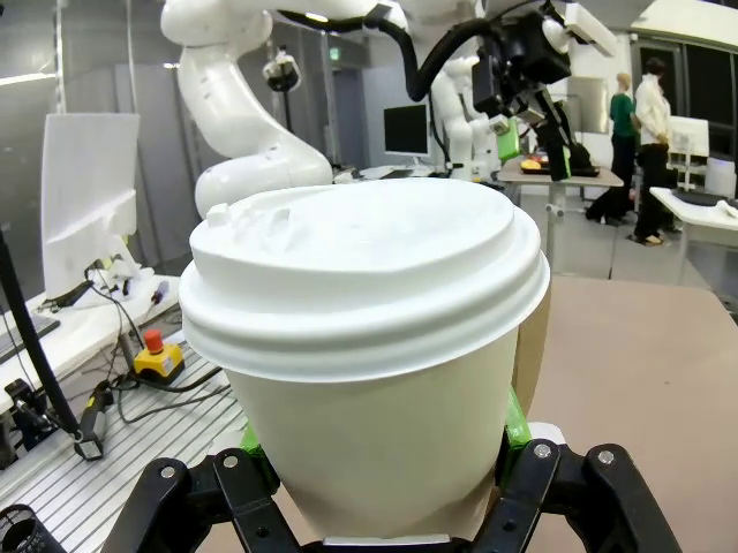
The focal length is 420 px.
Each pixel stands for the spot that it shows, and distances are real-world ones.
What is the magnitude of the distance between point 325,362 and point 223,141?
2.123ft

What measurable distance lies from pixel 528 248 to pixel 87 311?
1.07 m

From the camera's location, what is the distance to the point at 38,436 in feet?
1.91

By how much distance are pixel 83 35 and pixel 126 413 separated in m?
2.97

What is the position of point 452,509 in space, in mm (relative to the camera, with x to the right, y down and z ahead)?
(23, 61, 101)

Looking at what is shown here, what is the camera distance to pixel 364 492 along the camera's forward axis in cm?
9.1

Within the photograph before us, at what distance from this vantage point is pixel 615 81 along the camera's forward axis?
443.5 centimetres

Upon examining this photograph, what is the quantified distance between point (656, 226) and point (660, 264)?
2.562 feet

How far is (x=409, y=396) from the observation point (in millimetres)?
75

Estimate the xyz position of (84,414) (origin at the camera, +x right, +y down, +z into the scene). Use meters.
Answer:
(-0.507, 0.229, 0.607)

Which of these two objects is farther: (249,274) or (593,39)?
(593,39)

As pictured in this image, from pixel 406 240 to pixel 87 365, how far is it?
1001 mm

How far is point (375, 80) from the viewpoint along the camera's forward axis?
219.94 inches

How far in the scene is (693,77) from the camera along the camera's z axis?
3852 mm

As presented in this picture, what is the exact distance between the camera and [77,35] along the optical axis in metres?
2.08

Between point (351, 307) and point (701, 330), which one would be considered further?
point (701, 330)

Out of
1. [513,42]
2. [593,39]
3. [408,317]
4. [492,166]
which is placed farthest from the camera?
[492,166]

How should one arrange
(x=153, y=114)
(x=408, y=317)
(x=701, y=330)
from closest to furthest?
(x=408, y=317), (x=701, y=330), (x=153, y=114)

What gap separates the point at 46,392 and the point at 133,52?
3.28 meters

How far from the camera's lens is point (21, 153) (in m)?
1.92

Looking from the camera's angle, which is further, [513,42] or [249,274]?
[513,42]

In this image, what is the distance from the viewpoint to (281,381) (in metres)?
0.07

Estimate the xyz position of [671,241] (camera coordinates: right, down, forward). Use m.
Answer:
(2.915, -0.430, 3.304)
